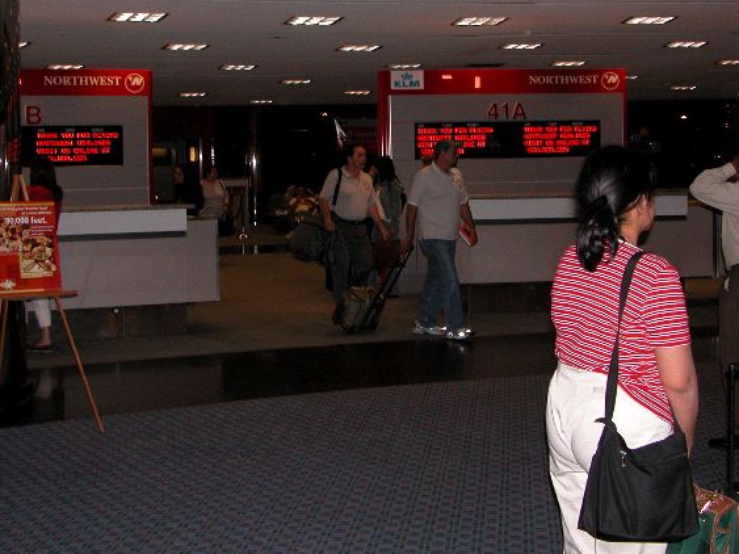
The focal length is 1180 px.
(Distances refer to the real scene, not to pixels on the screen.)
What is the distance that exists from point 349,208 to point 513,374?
9.96 feet

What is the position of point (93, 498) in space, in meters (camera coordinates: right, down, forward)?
(-1.20, 0.97, 5.16)

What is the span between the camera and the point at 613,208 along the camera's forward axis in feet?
9.28

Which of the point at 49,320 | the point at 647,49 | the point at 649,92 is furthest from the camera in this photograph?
the point at 649,92

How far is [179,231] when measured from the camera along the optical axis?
10.2 metres

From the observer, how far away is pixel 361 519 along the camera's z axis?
478cm

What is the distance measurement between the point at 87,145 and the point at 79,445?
31.8 ft

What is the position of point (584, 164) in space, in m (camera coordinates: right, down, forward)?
(0.53, -0.28, 2.90)

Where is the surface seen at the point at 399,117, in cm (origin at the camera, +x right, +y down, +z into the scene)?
(38, -199, 1479)

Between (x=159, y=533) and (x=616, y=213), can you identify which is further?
(x=159, y=533)

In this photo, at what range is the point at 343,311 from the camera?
10.1 metres

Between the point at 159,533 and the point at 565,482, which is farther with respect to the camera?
the point at 159,533

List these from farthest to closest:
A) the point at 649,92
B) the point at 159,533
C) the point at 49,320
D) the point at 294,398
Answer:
the point at 649,92
the point at 49,320
the point at 294,398
the point at 159,533

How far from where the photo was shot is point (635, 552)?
2.84m

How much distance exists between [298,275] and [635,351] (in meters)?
13.2

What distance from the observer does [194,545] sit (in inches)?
176

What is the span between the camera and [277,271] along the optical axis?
16560 mm

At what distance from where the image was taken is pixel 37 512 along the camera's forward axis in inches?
196

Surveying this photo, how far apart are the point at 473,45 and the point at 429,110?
1.54 metres

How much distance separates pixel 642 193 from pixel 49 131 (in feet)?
43.7

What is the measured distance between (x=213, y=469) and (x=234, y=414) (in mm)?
1287

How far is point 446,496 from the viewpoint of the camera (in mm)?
5092

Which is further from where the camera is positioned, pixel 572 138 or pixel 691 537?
pixel 572 138
